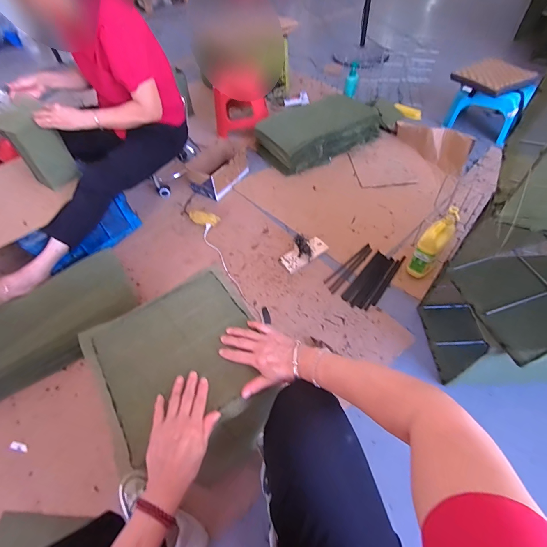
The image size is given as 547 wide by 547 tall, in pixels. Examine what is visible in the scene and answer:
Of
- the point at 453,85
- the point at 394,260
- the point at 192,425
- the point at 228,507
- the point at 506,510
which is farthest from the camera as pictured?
the point at 453,85

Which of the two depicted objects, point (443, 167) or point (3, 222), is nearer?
point (3, 222)

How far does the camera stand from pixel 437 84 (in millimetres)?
1798

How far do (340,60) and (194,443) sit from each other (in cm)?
273.7

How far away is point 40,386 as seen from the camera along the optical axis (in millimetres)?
950

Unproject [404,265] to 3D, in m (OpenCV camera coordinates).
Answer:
(0.494, -0.030, 1.128)

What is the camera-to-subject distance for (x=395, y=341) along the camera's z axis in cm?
96.3

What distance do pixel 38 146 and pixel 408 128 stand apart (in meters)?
1.68

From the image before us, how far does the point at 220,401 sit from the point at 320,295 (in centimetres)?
65.8

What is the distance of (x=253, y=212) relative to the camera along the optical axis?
1362 millimetres

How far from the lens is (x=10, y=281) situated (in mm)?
1057

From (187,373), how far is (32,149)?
120.5 cm

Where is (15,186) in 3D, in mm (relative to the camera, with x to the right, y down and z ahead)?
(-1074, -362, 1247)

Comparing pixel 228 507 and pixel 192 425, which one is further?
pixel 228 507

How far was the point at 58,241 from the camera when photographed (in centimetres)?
110.2

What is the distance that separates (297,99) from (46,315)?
1.82m

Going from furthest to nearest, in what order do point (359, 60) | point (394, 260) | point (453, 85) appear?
point (359, 60) > point (453, 85) > point (394, 260)

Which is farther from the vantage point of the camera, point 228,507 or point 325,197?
point 325,197

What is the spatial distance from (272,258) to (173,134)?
2.275 feet

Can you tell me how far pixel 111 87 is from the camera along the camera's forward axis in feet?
3.65

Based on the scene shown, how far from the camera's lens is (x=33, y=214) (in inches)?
45.77

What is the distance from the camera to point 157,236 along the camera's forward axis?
1.31 metres

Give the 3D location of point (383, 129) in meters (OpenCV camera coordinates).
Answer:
(0.618, -0.807, 1.678)
